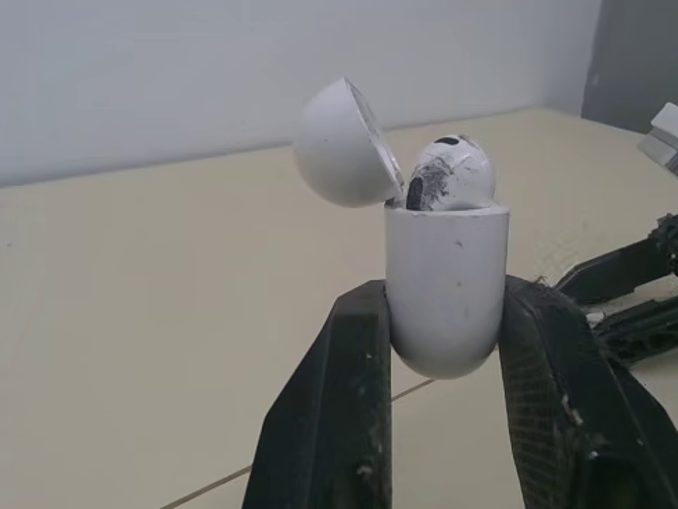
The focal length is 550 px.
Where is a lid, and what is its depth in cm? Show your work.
Pixel: (347, 162)
Edge pixels: (313, 97), (367, 205)
Span in pixels = √((367 - 313)² + (205 - 97)²) = 121 px
Real span ≈ 1.9 cm
Distance from the camera = focal length × real span / span in pixels = 550 × 1.9 / 121 = 8.6 cm
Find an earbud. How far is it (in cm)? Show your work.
Pixel: (454, 179)
Edge pixels: (413, 172), (494, 172)
Span in pixels = 494 - 413 = 81 px
Real span ≈ 1.3 cm
Distance from the camera = focal length × real span / span in pixels = 550 × 1.3 / 81 = 8.8 cm
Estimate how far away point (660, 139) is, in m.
0.244
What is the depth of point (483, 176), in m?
0.085
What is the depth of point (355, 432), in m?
0.061
